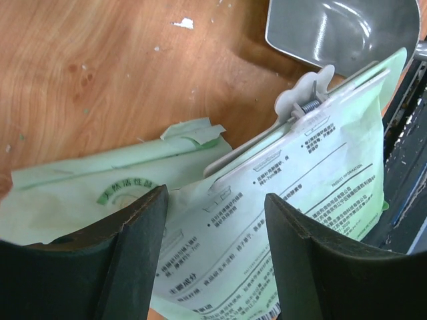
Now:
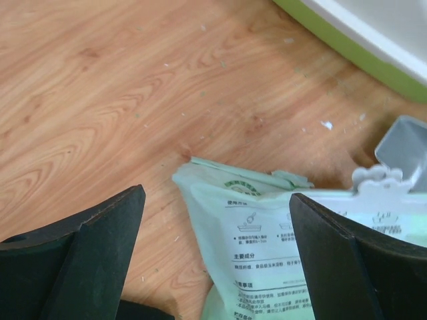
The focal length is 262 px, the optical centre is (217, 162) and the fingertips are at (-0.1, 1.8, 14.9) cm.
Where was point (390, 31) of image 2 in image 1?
out of view
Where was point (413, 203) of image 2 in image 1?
[340, 96]
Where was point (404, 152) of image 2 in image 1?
[297, 16]
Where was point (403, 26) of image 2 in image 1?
out of view
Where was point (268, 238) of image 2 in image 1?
[199, 237]
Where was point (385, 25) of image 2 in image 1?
out of view
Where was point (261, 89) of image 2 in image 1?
[46, 10]
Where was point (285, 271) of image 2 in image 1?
[239, 261]
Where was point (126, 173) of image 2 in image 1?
out of view
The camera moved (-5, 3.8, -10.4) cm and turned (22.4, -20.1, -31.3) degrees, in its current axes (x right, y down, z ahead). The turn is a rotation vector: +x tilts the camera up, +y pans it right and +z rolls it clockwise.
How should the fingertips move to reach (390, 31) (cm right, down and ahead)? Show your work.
Match in image 1: out of view, so can't triangulate
Depth by eye ≈ 21.6 cm
Right of the camera ≈ 14.5 cm
Down from the camera ≈ -11.0 cm
Offset = (right, down, depth) − fingertips = (14.5, -11.0, 21.6) − (-0.1, 1.8, 14.9) = (14.6, -12.8, 6.7) cm
Is that point where the fingertips would close? no
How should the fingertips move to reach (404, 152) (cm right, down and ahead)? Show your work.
Match in image 1: (297, 16)
Lens distortion: small
Without the rotation = (297, 16) rotated by (-22.4, 20.1, 31.3) degrees = (445, 203)
Disparity in y = 203 − 152 = 51 px
Pixels from centre = 203 − 162 = 41 px
Depth = (focal length × move down − pixels from centre × move ahead) ÷ disparity = (262 × 3.8 − 41 × (-10.4)) ÷ 51 = (995.6 − (-426.4)) ÷ 51 = 1422 ÷ 51 = 27.9 cm
Right of the camera ≈ 20.3 cm
Down from the camera ≈ -1.1 cm
Offset = (right, down, depth) − fingertips = (20.3, -1.1, 27.9) − (-0.1, 1.8, 14.9) = (20.4, -2.9, 13.0) cm
Is that point where the fingertips would close? no
